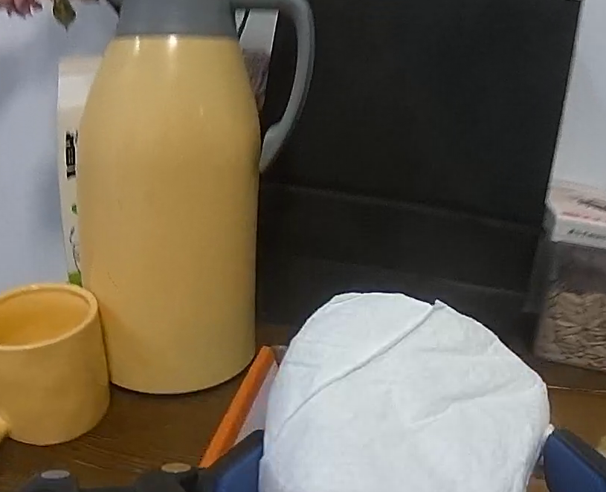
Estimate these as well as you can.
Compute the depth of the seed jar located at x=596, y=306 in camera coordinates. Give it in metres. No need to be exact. The seed jar located at x=596, y=306 sits about 0.44 metres away.
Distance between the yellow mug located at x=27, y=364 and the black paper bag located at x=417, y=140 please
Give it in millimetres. Estimated: 344 millimetres.
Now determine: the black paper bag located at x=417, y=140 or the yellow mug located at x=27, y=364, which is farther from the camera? The black paper bag, it's more distant.
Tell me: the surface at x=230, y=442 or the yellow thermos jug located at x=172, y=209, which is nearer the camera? The surface at x=230, y=442, I think.
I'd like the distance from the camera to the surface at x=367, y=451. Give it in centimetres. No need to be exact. About 12 centimetres.
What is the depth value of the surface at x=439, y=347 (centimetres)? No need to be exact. Maybe 14 centimetres.
